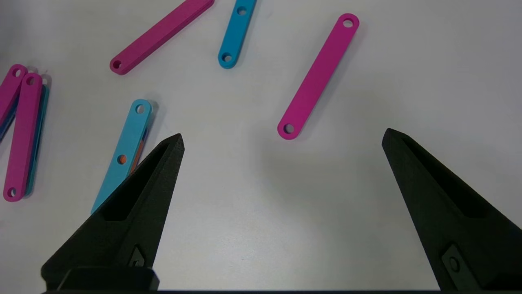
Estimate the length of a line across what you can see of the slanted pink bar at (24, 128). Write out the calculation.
Actual size ~ 12.9 cm
Edges: (13, 201), (33, 73)
Size in the image = sqrt((33 - 13)**2 + (201 - 73)**2) = 130 px
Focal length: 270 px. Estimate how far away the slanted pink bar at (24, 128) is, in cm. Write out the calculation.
Distance = focal length * actual size / size in the image = 270 * 12.9 / 130 = 26.8 cm
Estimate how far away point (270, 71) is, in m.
0.254
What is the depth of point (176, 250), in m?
0.237
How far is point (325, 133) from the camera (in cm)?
23.9
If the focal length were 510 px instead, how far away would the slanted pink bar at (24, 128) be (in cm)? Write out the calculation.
Distance = focal length * actual size / size in the image = 510 * 12.9 / 130 = 50.6 cm
